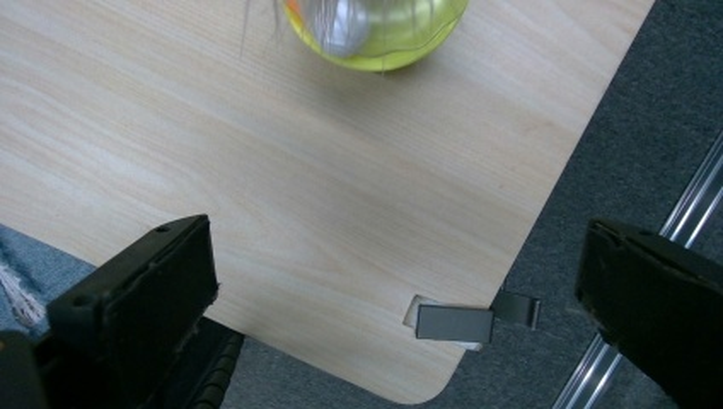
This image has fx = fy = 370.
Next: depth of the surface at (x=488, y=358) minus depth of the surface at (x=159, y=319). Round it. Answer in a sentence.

The surface at (x=488, y=358) is farther by 88 cm.

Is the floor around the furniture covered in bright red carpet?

No, the floor covering is a dark bluish grey.

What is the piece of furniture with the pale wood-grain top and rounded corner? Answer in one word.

Table

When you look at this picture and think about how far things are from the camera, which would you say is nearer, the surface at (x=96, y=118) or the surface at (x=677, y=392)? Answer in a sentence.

The nearer one is the surface at (x=677, y=392).

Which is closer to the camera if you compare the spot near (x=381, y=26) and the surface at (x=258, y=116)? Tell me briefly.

Closer: the spot near (x=381, y=26)

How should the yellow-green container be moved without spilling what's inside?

Grip it gently by the rim and keep it level while lifting.

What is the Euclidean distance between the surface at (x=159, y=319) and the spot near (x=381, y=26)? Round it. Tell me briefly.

roughly 14 cm

